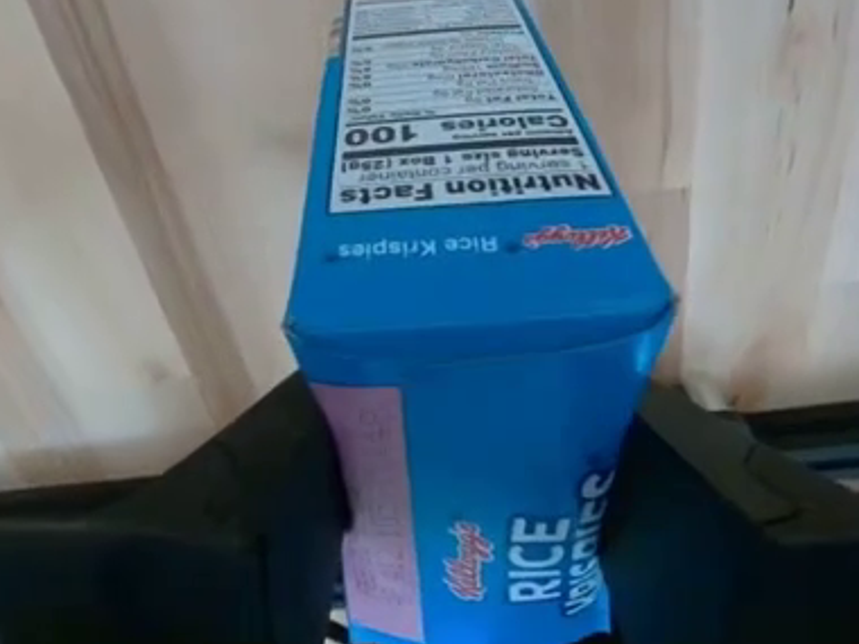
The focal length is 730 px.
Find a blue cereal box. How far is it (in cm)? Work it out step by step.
Position in the image: (475, 335)
Endpoints: (290, 294), (658, 353)
Size in pixels = √((658 − 290)² + (353 − 294)²) = 373 px
Physical size ≈ 3.8 cm
Depth = focal length × physical size ÷ size in pixels = 730 × 3.8 ÷ 373 = 7.4 cm
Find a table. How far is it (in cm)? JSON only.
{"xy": [833, 96], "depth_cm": 17.8}
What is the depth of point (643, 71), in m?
0.175
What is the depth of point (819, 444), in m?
0.236
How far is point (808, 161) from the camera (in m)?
0.188
